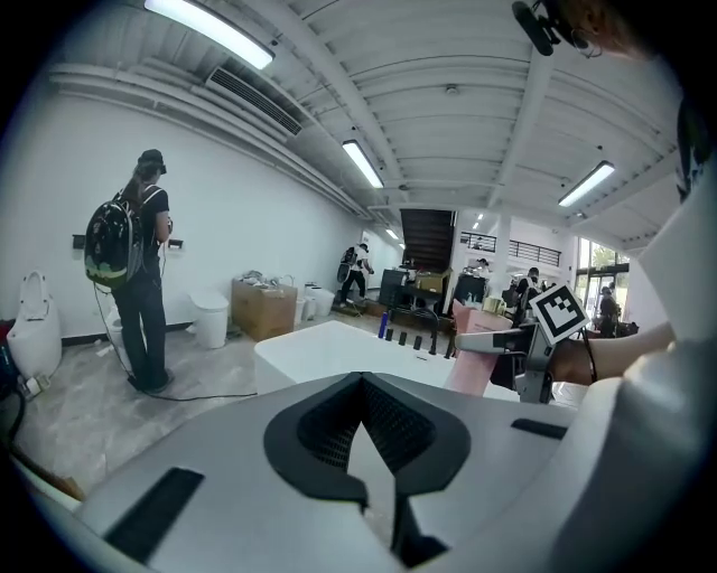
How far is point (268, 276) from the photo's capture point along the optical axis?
8.902 feet

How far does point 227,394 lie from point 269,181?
115.57 inches

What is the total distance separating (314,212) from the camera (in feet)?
11.13

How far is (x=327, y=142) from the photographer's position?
2.16 metres

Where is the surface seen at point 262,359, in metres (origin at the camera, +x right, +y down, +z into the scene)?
(-0.440, 0.332, 0.684)

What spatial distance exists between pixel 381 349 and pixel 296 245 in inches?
111.17

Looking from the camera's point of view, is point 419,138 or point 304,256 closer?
point 419,138

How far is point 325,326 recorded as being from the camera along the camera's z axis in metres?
1.27

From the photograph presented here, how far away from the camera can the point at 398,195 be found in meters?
3.66

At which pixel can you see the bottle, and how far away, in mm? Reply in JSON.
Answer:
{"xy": [471, 368], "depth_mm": 216}

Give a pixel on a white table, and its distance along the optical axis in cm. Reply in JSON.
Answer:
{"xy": [326, 350], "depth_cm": 89.6}

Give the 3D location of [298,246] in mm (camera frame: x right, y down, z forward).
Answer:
(-1188, -821, 3208)

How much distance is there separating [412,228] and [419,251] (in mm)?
844

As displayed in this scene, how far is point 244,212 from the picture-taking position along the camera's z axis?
210.7cm

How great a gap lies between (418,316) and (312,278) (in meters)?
2.50

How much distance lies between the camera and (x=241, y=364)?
4.501 ft

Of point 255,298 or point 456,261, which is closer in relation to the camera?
point 255,298

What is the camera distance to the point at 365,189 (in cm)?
373.0

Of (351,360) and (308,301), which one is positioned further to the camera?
(308,301)
